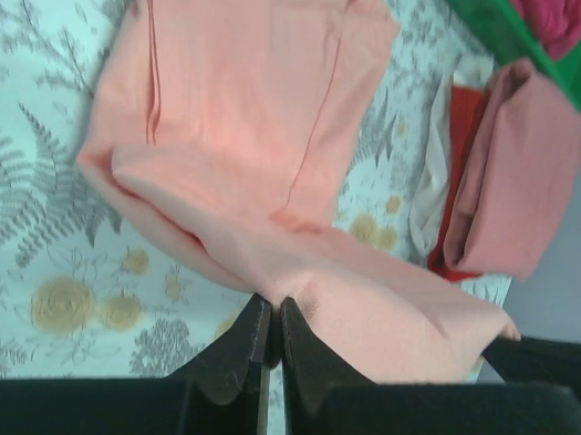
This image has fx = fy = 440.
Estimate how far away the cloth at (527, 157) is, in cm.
44.9
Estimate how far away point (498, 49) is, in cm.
49.0
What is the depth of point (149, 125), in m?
0.289
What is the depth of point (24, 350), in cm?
28.6
